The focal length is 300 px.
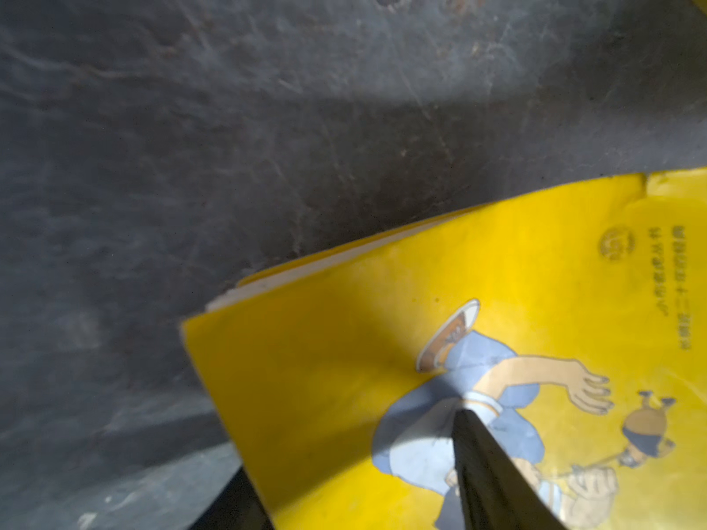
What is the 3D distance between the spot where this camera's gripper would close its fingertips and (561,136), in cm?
12.5

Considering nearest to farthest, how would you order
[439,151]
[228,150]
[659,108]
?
[228,150] → [439,151] → [659,108]

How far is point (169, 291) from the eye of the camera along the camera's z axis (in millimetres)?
74

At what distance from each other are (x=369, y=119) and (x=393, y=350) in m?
0.06

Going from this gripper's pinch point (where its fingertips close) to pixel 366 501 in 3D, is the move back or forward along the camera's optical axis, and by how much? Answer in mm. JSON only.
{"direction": "back", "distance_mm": 17}

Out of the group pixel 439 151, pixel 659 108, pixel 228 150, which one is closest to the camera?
pixel 228 150

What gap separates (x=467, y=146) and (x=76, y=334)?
0.370ft

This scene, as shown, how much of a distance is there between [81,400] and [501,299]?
0.348 feet

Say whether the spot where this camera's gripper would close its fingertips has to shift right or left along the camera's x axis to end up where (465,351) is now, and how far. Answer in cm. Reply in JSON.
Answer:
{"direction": "right", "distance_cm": 2.6}

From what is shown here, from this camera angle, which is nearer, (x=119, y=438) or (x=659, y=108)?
(x=119, y=438)

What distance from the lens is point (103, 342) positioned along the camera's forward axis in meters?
0.07

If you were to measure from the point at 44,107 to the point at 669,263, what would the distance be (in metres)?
0.14

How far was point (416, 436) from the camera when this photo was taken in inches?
3.16

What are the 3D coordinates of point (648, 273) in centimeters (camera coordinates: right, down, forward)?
(8.1, 0.2, 7.7)

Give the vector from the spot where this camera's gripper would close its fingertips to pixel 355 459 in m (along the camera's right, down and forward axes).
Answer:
(-0.005, -0.006, -0.022)

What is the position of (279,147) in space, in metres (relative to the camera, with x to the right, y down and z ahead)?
(-0.017, -0.026, 0.072)

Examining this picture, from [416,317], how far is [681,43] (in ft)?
0.58

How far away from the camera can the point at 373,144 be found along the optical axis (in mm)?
81

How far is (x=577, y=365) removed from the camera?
8.7 centimetres

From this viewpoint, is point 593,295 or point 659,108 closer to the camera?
point 593,295

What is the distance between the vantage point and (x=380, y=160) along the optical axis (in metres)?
0.08

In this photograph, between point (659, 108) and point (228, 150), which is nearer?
point (228, 150)

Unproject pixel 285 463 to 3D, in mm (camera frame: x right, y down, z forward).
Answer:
(-14, 39, 64)

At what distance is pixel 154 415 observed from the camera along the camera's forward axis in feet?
0.28

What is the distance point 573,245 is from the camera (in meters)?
0.08

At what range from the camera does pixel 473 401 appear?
8.6cm

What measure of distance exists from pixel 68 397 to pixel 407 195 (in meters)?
0.10
